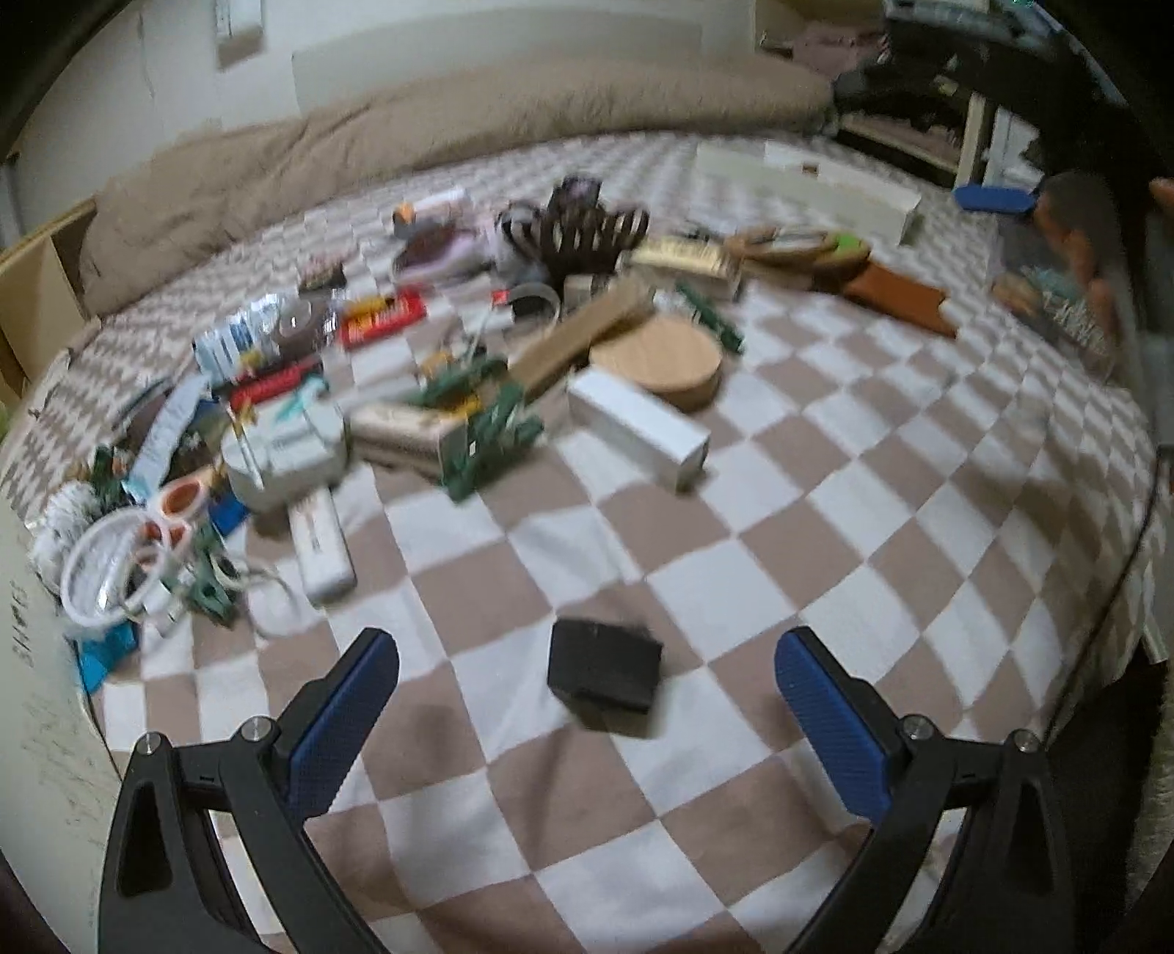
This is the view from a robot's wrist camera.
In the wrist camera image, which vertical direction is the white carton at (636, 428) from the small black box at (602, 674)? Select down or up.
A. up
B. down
A
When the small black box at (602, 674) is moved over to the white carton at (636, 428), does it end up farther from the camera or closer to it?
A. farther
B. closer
A
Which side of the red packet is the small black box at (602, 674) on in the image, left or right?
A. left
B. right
B
